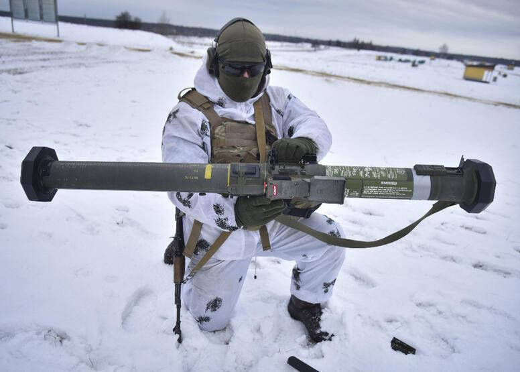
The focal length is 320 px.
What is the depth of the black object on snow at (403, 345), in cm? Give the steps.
Opposite edges: (390, 340), (415, 354)
Physical size ~ 20.1 cm
Apparent size = sqrt((415 - 390)**2 + (354 - 340)**2) = 29 px
Distance = focal length * physical size / apparent size = 320 * 20.1 / 29 = 221.8 cm
